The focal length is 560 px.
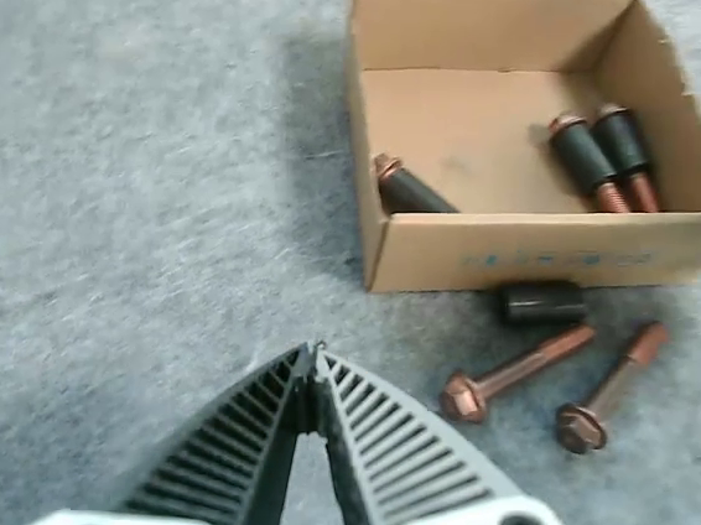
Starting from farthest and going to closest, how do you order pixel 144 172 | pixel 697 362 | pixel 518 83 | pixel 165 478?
pixel 518 83 → pixel 144 172 → pixel 697 362 → pixel 165 478

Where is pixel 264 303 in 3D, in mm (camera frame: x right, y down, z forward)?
(-37, 18, 240)

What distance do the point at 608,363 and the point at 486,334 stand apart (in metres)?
0.05

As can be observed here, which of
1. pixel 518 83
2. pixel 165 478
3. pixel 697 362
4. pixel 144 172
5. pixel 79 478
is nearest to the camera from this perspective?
pixel 165 478

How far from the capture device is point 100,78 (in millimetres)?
306

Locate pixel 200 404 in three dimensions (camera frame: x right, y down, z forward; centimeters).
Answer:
(-5.8, 5.5, 21.6)

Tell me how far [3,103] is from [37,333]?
141 millimetres

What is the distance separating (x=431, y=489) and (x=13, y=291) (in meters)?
0.22

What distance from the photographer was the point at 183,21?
33.5 centimetres

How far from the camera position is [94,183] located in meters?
0.27

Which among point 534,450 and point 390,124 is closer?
point 534,450

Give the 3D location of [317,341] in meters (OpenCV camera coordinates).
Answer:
(-0.014, 0.033, 0.232)

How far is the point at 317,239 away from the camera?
25.9 cm

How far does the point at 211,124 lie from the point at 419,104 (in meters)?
0.11

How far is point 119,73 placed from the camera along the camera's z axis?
30.9cm

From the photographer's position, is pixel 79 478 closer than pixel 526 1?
Yes

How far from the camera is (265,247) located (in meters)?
0.26

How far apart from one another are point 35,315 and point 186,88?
145 millimetres

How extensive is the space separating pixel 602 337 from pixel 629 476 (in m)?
0.06

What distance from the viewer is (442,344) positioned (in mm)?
237

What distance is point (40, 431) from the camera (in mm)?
207

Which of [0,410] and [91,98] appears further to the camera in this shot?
[91,98]

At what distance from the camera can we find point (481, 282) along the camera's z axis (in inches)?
9.63
